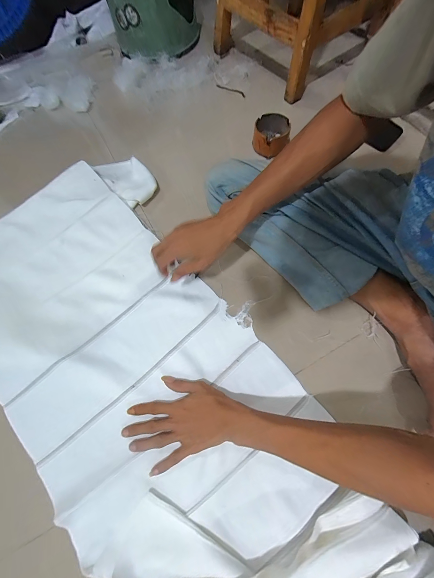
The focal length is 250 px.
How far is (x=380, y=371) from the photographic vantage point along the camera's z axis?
1.328ft

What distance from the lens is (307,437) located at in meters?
0.277

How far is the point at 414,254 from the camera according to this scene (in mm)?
319

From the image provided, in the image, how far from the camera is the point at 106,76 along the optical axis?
691mm

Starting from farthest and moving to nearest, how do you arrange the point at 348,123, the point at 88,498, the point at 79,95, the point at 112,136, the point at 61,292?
the point at 112,136 > the point at 79,95 > the point at 61,292 > the point at 88,498 > the point at 348,123

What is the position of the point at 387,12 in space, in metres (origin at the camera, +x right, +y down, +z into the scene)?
(0.427, -0.692, 0.615)

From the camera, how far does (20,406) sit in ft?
1.377

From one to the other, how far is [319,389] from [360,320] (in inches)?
5.83

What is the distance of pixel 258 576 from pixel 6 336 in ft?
1.708

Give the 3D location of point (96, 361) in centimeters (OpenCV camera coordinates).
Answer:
(-20.9, 12.7, 42.9)

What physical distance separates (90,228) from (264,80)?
640 mm

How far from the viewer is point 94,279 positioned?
47.7cm

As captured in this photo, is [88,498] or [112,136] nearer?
[88,498]

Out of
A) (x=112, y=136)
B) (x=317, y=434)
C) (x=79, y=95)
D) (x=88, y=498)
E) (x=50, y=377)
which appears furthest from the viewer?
(x=112, y=136)

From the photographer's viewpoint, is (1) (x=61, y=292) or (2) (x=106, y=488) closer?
(2) (x=106, y=488)

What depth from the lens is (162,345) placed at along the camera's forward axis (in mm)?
439

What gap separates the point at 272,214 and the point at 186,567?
0.518m

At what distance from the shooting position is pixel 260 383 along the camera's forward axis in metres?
0.411

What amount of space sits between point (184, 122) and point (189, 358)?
2.074ft

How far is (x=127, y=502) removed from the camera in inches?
14.21

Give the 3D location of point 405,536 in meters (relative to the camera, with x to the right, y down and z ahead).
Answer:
(0.236, 0.310, 0.308)

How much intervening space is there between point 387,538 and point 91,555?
0.393m
